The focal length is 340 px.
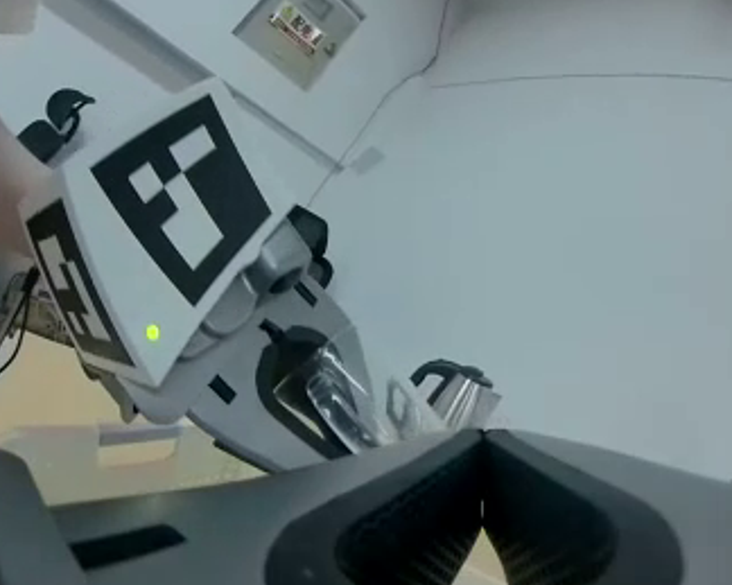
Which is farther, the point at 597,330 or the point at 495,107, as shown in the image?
the point at 495,107

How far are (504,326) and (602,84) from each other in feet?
3.016

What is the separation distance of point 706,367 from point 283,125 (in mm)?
1808

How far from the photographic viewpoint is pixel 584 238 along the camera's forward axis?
798mm

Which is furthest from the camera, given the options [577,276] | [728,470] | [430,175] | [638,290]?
[430,175]

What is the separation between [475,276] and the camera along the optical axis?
104.5 cm

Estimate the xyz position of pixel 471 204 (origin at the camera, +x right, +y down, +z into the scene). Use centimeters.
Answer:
(36.5, -31.8, 115.3)

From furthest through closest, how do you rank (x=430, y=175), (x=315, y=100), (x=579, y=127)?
1. (x=315, y=100)
2. (x=430, y=175)
3. (x=579, y=127)

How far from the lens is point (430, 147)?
1.434m

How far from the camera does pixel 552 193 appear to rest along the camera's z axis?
0.913 meters

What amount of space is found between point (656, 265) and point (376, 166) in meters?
1.388

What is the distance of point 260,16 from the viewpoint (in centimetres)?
129.3

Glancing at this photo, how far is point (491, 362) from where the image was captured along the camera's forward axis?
916 millimetres

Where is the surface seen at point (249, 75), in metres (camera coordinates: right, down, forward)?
(-0.560, -0.924, 1.386)

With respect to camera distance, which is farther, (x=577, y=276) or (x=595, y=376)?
(x=577, y=276)

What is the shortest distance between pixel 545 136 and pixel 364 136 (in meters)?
0.979

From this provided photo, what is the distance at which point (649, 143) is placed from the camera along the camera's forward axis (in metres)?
0.696

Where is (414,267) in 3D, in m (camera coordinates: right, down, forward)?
(0.177, -0.092, 1.268)

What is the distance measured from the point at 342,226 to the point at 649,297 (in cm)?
139.3

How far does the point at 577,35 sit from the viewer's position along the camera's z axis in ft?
3.226

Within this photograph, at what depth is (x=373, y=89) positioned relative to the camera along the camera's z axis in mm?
1653

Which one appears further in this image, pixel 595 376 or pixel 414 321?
pixel 414 321

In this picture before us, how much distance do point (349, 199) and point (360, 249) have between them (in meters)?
0.355
